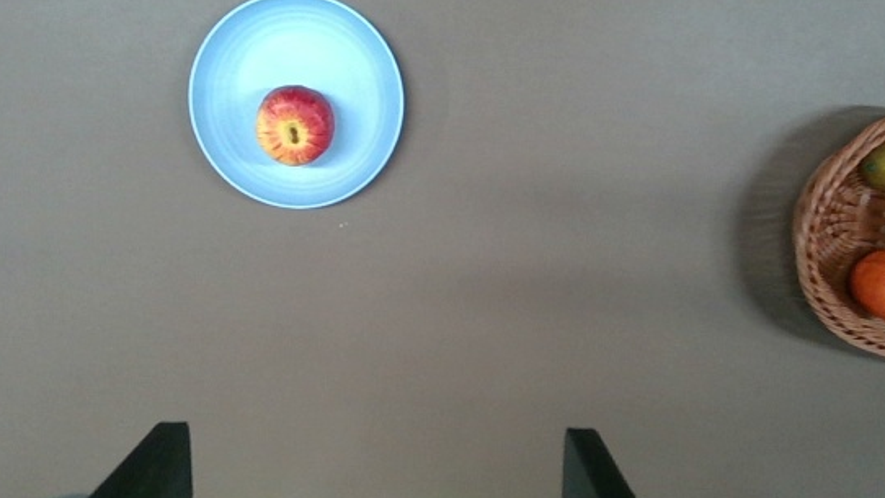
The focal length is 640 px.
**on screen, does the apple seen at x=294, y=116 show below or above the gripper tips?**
above

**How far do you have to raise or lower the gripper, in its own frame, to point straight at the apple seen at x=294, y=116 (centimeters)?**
12.3 cm up

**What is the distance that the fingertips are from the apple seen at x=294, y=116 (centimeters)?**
42.8 cm

